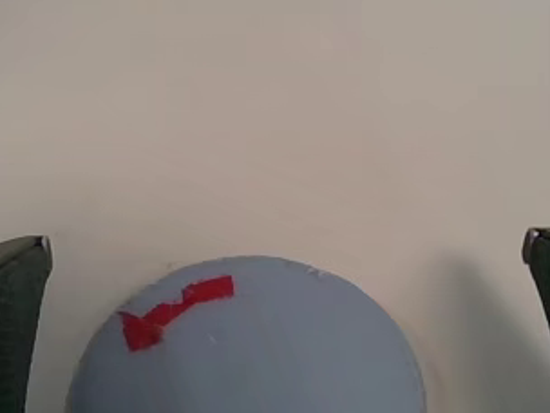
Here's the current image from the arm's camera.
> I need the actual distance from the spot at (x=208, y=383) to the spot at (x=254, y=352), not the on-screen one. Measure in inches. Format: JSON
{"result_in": 0.3}
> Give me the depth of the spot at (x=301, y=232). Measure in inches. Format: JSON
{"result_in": 5.0}
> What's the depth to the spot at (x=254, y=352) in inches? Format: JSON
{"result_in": 3.4}
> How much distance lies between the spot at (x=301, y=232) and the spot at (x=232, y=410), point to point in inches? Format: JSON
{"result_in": 1.9}
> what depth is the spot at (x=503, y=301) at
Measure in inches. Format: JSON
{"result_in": 4.5}
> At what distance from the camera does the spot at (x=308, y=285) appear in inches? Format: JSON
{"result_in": 3.8}
